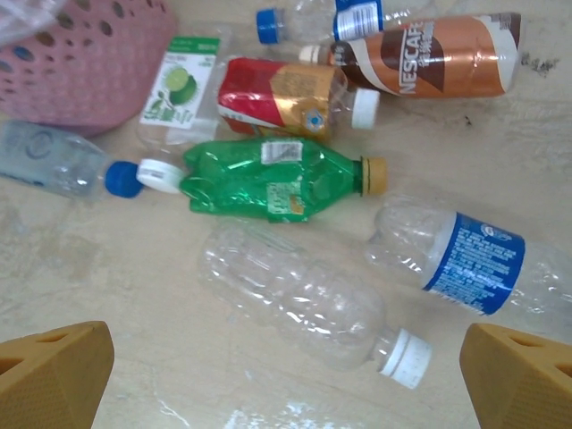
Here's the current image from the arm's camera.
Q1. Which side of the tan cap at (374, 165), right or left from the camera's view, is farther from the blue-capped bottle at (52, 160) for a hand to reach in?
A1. right

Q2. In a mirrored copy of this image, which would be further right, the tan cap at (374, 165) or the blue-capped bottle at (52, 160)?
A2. the blue-capped bottle

